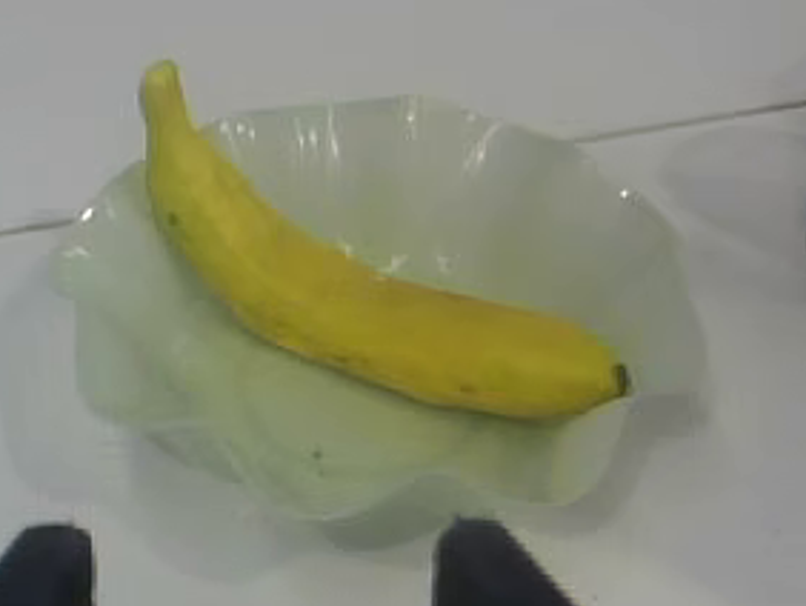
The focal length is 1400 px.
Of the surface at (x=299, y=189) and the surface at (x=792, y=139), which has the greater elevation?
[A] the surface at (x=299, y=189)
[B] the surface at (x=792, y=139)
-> [A] the surface at (x=299, y=189)
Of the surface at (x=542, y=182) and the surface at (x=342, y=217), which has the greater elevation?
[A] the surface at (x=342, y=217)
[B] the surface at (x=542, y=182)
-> [B] the surface at (x=542, y=182)
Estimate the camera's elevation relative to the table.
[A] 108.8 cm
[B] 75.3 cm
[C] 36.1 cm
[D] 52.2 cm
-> [C] 36.1 cm
